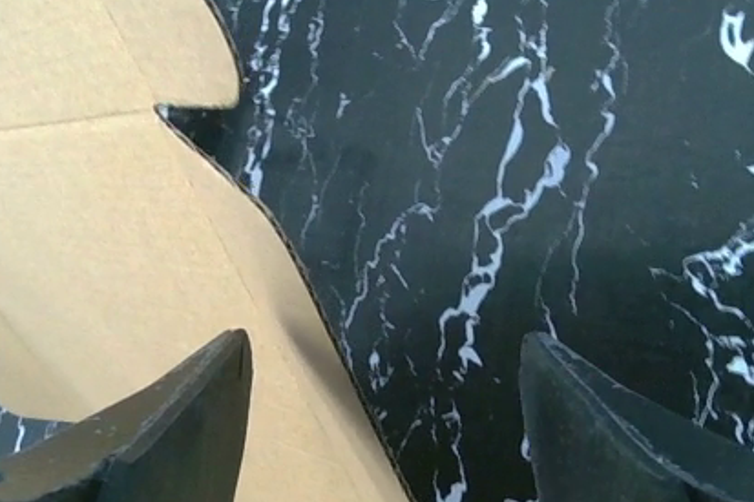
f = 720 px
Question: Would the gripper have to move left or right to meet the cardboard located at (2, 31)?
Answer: left

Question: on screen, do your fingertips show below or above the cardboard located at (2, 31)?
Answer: below

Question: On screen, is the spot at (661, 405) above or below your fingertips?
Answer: below

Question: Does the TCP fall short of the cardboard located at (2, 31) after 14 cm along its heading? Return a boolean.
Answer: false

